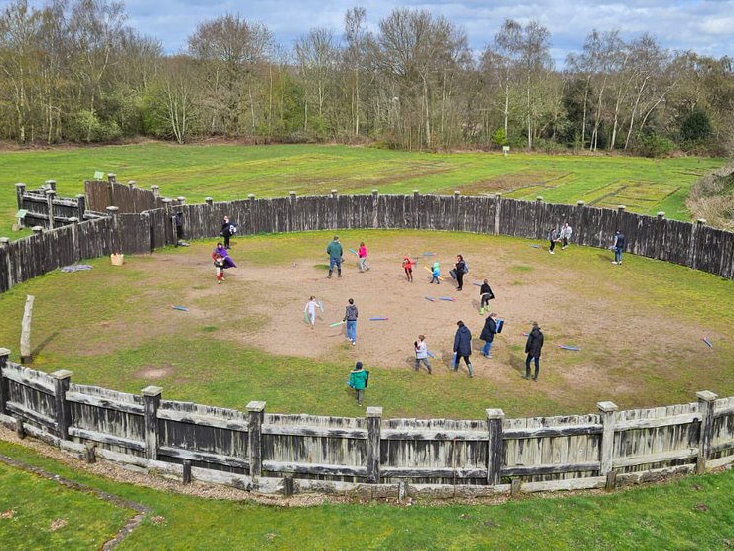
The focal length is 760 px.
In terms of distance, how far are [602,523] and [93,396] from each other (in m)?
8.16

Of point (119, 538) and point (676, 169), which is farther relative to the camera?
point (676, 169)

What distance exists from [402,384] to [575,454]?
524cm

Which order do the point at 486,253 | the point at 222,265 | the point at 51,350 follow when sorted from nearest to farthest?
the point at 51,350 → the point at 222,265 → the point at 486,253

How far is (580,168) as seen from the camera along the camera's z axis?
2531 inches

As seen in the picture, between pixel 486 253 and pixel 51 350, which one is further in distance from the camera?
pixel 486 253

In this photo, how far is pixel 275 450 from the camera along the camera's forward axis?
38.3 ft

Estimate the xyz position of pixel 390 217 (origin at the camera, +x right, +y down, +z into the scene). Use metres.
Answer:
(1.11, -2.65, 34.57)

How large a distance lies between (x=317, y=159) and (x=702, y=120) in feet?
133

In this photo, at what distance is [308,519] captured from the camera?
11.0 m

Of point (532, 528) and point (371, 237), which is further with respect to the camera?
point (371, 237)

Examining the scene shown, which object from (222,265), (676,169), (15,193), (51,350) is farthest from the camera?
(676,169)

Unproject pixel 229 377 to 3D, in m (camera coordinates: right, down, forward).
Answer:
(-2.90, 2.18, 16.53)

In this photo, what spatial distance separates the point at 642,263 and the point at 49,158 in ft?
181

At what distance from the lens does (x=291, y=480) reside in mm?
11634

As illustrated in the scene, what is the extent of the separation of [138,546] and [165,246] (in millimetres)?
20510

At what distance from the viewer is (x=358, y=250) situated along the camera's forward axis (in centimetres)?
2963

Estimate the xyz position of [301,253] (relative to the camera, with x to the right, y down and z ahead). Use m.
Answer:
(-2.47, -0.86, 29.30)

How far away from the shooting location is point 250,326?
790 inches

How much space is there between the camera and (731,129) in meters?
47.4

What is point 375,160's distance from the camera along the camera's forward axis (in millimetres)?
67824

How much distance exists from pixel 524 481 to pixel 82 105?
7884 centimetres

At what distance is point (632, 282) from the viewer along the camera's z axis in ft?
81.6
